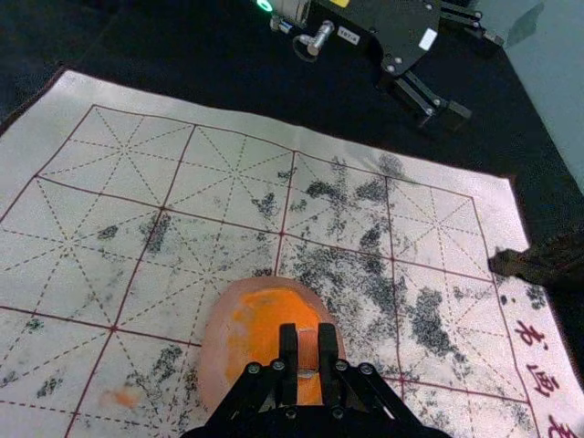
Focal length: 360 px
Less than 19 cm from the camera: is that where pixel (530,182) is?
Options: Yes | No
No

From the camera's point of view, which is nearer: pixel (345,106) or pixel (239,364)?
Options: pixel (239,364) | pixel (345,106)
pixel (239,364)

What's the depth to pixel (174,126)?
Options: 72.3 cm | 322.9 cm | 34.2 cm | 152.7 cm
34.2 cm

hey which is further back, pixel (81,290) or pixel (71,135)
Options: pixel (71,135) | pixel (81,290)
pixel (71,135)

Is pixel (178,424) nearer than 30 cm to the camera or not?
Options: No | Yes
Yes

